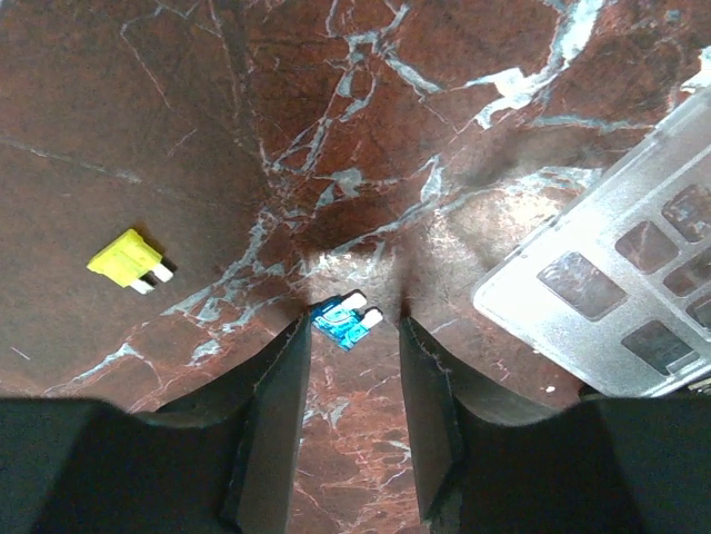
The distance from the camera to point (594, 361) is 13.1 cm.
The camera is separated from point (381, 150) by 11.3 cm.
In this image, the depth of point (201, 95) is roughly 10.4 cm.
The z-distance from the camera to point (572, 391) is 17.4 cm.
